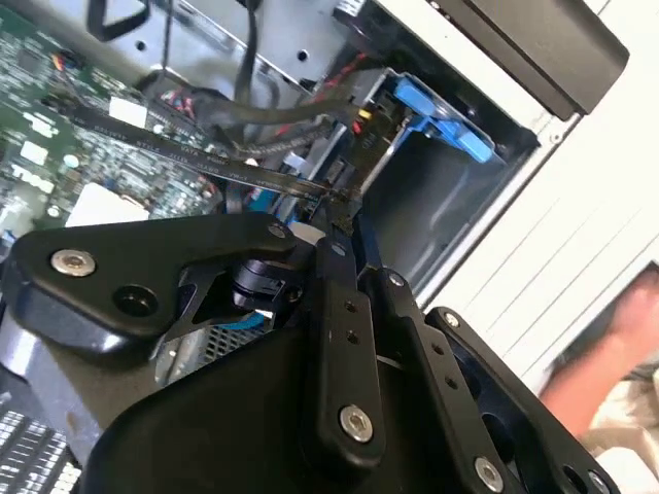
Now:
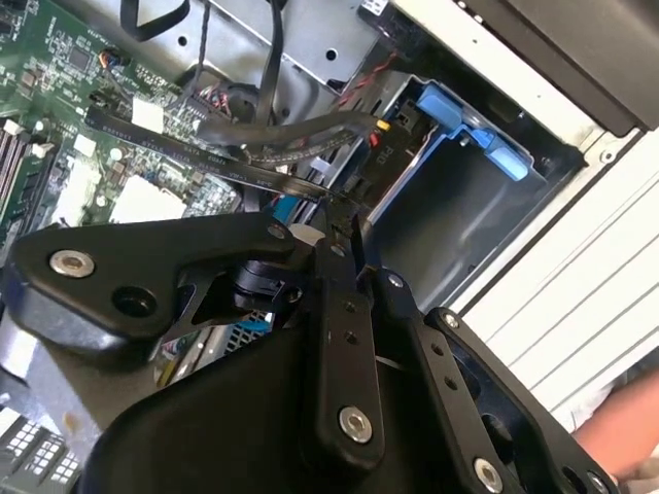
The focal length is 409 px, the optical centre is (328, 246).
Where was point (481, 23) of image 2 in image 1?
[450, 20]
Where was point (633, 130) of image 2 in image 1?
[574, 114]
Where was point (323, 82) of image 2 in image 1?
[295, 82]
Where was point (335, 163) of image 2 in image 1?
[310, 157]
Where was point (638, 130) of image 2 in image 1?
[578, 114]
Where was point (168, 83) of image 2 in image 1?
[127, 88]
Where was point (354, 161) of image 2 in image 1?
[335, 151]
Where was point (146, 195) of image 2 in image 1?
[105, 202]
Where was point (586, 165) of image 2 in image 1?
[539, 145]
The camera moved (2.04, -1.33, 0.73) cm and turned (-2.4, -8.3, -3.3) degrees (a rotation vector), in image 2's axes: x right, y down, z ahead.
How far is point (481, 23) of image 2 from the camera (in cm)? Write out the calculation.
In image 1: (450, 20)
Lens distortion: small
Corrected for the turn = (450, 20) rotated by (2.4, 8.3, 3.3) degrees = (537, -8)
Shift in x = 537 - 481 = 56 px
Pixels from centre = 537 - 328 = 209 px
Depth = (focal length · move right - pixels from centre · move ahead) / shift = (409 · 2.04 - 209 · 0.73) / 56 = (834.36 - 152.57) / 56 = 681.79 / 56 = 12.2 cm
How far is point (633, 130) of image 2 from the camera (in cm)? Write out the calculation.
In image 1: (574, 114)
Lens distortion: small
Corrected for the turn = (574, 114) rotated by (2.4, 8.3, 3.3) degrees = (677, 97)
Shift in x = 677 - 633 = 44 px
Pixels from centre = 677 - 328 = 349 px
Depth = (focal length · move right - pixels from centre · move ahead) / shift = (409 · 2.04 - 349 · 0.73) / 44 = (834.36 - 254.77) / 44 = 579.59 / 44 = 13.2 cm
